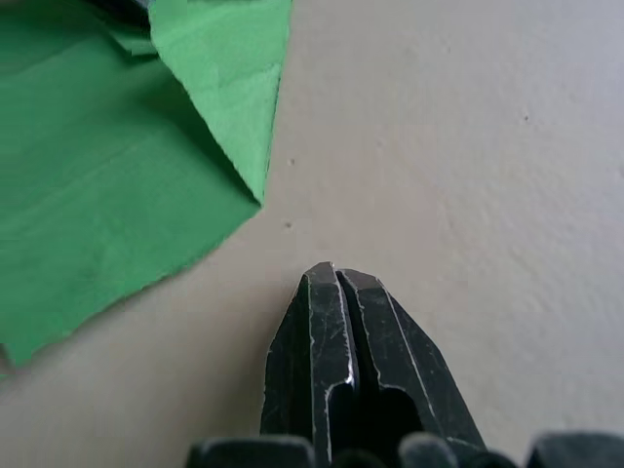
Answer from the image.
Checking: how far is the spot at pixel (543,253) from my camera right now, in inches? about 4.2 in
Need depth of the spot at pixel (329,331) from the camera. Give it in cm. about 6.6 cm
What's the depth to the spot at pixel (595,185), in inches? about 4.6 in
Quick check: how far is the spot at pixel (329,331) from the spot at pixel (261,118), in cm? about 9.3 cm
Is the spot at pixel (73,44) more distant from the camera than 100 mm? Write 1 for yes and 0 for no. 1
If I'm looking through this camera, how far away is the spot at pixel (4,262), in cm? about 10.7 cm
